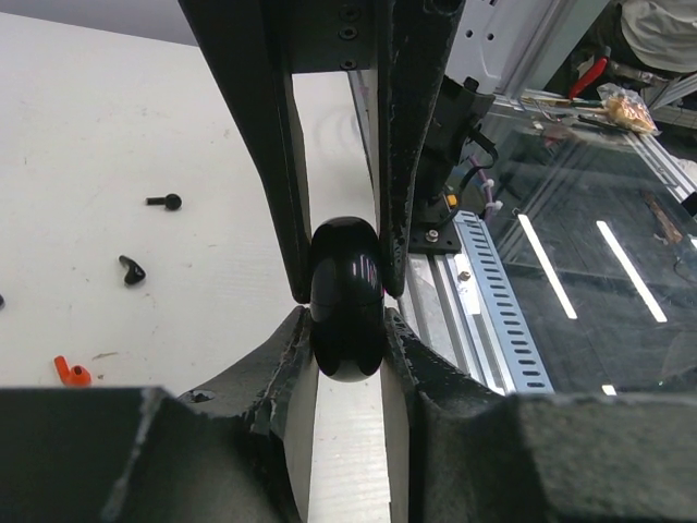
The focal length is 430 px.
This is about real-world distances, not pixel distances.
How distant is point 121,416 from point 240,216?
39.9 cm

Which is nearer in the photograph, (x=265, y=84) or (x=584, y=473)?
(x=584, y=473)

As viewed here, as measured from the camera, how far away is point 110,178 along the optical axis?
0.410m

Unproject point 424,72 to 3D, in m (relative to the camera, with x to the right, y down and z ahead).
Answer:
(0.016, -0.042, 0.092)

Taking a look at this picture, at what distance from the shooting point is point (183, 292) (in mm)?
350

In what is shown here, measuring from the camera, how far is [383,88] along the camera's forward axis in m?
0.094

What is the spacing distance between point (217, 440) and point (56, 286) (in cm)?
35.0

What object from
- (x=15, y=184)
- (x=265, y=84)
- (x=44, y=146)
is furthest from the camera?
(x=44, y=146)

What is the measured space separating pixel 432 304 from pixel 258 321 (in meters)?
0.166

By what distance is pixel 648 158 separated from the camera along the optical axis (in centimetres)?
73.4

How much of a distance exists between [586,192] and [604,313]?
0.229 m

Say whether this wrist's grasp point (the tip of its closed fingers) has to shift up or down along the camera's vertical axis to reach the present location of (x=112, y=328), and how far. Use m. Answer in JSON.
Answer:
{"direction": "down", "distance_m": 0.029}

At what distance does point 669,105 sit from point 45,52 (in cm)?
192.0

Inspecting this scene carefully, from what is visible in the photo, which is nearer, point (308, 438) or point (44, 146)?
point (308, 438)

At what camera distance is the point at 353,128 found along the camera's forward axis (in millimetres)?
564

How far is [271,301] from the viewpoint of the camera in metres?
0.364

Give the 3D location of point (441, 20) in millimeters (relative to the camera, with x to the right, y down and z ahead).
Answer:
(19, -50, 87)

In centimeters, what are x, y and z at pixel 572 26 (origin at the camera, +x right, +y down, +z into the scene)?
(35.9, -38.5, 67.9)

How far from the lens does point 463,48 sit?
0.366 meters

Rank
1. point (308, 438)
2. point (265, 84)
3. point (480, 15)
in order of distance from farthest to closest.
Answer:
point (480, 15)
point (308, 438)
point (265, 84)

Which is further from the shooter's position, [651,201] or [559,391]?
[651,201]

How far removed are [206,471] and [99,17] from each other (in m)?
0.720

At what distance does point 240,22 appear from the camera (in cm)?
8.5

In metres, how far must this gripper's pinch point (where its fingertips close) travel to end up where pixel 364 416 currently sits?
0.195

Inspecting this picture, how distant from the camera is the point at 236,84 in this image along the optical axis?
9.2 cm

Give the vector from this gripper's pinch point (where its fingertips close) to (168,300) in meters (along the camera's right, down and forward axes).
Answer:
(-0.145, 0.010, 0.192)

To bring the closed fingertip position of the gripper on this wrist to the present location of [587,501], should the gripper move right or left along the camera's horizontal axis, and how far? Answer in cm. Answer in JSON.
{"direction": "right", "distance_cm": 1.6}
